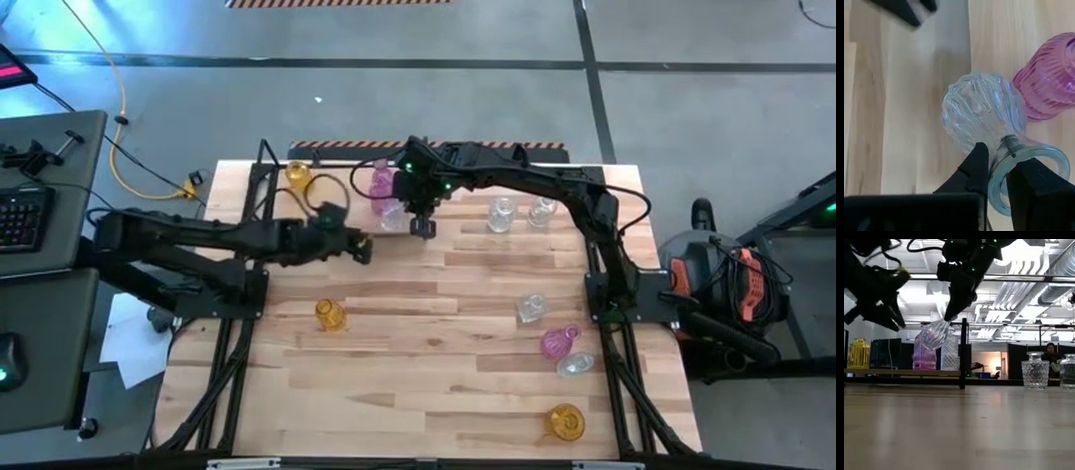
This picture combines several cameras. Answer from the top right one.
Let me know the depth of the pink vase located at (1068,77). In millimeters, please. 148 mm.
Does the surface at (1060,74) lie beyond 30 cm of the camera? No.
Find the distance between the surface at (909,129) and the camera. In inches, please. 11.1 in.
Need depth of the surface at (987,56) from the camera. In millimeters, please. 253 mm.
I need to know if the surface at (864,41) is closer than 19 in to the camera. Yes.
